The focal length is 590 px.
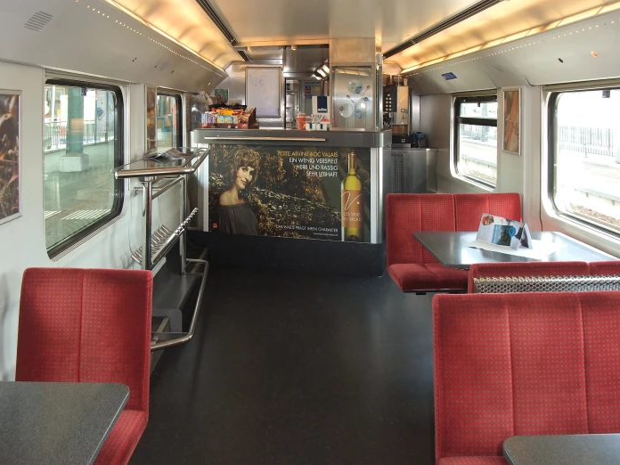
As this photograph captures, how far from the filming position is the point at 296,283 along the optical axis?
5.37 metres

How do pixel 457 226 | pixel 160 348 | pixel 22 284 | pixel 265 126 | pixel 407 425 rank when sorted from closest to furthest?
pixel 22 284, pixel 407 425, pixel 160 348, pixel 457 226, pixel 265 126

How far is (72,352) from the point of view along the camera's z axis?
211cm

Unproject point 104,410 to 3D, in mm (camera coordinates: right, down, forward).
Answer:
(-540, 467, 1529)

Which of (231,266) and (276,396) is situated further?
(231,266)

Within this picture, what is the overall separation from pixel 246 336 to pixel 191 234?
86.9 inches

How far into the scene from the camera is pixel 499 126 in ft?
17.9

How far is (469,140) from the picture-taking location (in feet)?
23.0

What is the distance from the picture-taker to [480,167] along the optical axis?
669cm

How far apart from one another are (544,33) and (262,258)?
3308 millimetres

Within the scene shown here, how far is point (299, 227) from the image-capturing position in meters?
5.69

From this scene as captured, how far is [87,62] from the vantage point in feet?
10.3

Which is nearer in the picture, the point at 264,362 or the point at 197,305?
the point at 264,362

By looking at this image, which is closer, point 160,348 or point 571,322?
point 571,322

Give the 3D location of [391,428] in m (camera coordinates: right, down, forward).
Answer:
(0.39, 0.94, 2.83)

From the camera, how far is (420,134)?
8.31 meters

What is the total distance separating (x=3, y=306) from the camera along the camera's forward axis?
238 centimetres

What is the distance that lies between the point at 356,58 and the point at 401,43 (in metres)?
0.68

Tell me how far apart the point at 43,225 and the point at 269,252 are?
3178mm

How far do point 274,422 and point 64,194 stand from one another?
180 cm

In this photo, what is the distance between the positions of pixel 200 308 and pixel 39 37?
8.69ft

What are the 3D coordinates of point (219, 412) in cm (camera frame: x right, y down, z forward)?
(-46, 91, 296)

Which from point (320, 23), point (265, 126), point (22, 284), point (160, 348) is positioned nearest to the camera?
point (22, 284)
